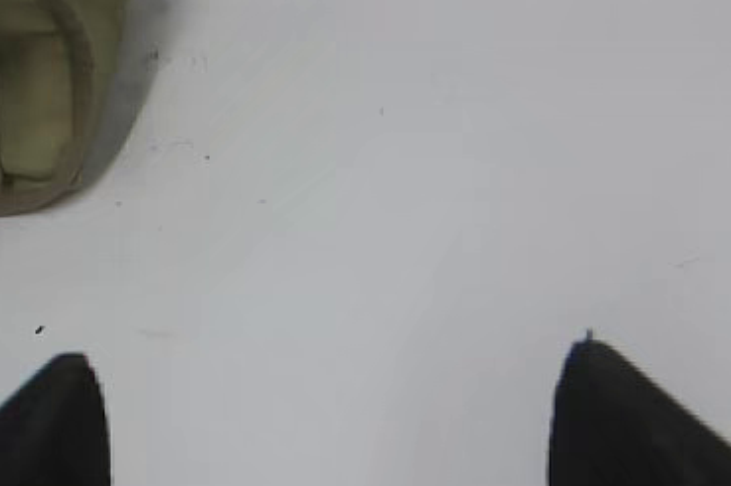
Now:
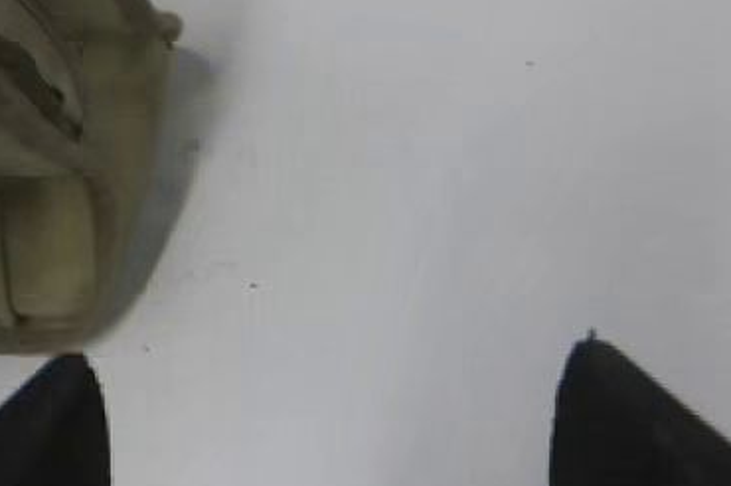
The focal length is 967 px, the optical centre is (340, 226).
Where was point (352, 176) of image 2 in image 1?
[295, 71]
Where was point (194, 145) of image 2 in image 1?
[155, 55]
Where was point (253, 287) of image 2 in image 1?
[214, 156]
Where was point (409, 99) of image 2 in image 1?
[341, 14]
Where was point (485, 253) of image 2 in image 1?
[414, 120]
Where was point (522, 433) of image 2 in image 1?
[456, 248]
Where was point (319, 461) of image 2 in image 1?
[281, 280]
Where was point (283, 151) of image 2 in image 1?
[234, 56]
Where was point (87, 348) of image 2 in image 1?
[67, 209]
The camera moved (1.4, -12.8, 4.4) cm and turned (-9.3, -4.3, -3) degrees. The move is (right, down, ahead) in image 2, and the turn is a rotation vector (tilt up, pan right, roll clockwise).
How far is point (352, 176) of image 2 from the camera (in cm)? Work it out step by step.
In image 1: (295, 71)
Lens distortion: small
Corrected for the turn = (295, 71) rotated by (9.3, 4.3, 3) degrees = (380, -96)
Parallax in y = -96 - 176 = -272 px
Pixels from centre = -96 - 226 = -322 px
Depth = (focal length * move down - pixels from centre * move ahead) / parallax = (967 * (-12.8) - (-322) * 4.4) / (-272) = (-12377.6 - (-1416.8)) / (-272) = -10960.8 / (-272) = 40.3 cm
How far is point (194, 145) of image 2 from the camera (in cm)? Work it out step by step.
In image 1: (155, 55)
Lens distortion: small
Corrected for the turn = (155, 55) rotated by (9.3, 4.3, 3) degrees = (237, -118)
Parallax in y = -118 - 145 = -263 px
Pixels from centre = -118 - 226 = -344 px
Depth = (focal length * move down - pixels from centre * move ahead) / parallax = (967 * (-12.8) - (-344) * 4.4) / (-263) = (-12377.6 - (-1513.6)) / (-263) = -10864 / (-263) = 41.3 cm
